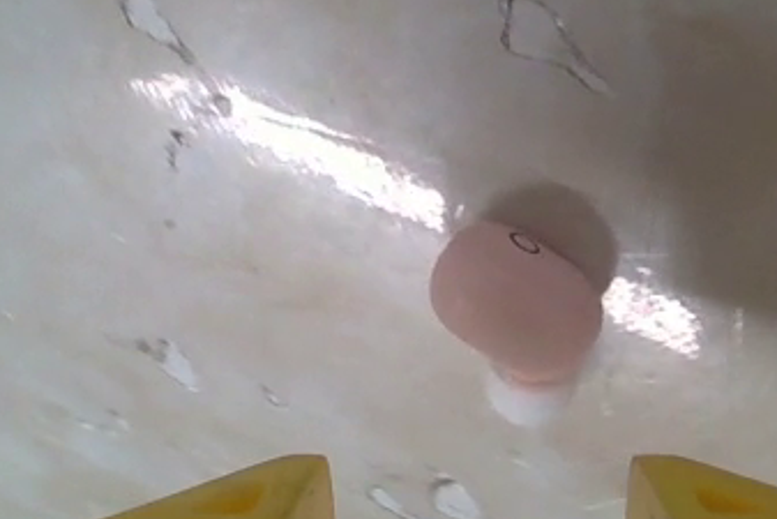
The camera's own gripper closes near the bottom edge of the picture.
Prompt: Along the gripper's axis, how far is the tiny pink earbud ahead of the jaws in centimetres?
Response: 2.1 cm ahead.

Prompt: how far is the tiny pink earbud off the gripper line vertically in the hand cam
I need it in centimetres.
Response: I'd say 1.1 cm up.

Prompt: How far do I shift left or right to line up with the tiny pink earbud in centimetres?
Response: Estimate: 0.3 cm to the right.

